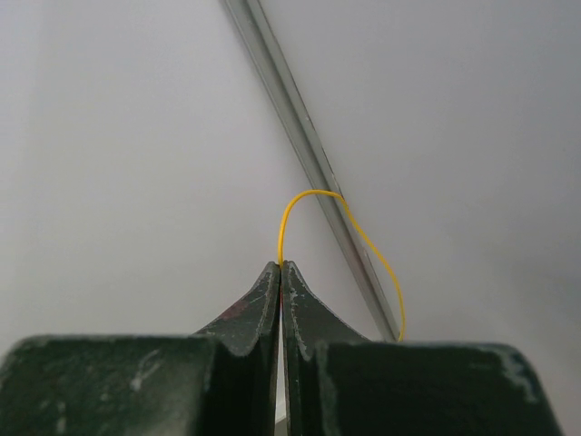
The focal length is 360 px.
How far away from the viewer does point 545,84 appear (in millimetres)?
182

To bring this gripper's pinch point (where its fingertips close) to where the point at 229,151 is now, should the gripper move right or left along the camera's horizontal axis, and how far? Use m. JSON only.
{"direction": "left", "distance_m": 0.079}

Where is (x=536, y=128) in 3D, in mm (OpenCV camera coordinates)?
(140, -53, 200)

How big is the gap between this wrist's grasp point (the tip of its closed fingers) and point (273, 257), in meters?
0.43

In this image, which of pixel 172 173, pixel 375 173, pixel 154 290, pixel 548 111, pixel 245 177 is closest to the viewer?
pixel 548 111

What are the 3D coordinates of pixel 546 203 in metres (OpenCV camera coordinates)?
(0.162, -0.011, 0.222)

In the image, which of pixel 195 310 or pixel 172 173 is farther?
pixel 195 310

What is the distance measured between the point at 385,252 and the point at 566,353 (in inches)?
9.74

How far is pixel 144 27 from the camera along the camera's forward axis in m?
0.38

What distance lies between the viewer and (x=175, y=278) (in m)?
0.54

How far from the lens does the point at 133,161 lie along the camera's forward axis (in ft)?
1.46

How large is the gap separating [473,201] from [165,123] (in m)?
0.35

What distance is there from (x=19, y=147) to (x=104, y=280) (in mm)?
203

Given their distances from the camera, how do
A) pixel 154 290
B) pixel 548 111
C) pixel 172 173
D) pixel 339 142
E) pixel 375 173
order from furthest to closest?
pixel 154 290 → pixel 172 173 → pixel 339 142 → pixel 375 173 → pixel 548 111

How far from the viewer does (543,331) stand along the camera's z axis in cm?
29.3

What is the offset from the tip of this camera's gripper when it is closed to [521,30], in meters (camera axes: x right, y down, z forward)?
(0.120, -0.116, 0.029)

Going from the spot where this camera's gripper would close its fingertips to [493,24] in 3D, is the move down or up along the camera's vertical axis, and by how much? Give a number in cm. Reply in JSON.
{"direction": "up", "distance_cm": 12.6}

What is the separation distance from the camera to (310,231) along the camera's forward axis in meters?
0.58

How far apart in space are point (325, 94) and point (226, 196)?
20.4cm

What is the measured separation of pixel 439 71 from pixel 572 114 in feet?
0.28

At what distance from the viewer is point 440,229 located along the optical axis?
0.34 m

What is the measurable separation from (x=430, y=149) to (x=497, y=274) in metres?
0.12

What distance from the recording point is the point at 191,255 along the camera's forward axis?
1.748 ft

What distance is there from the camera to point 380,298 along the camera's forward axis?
0.66 meters

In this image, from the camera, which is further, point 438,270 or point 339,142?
point 339,142

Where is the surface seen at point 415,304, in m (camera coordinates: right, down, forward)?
(0.184, 0.124, 0.524)

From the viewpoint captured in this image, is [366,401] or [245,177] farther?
[245,177]
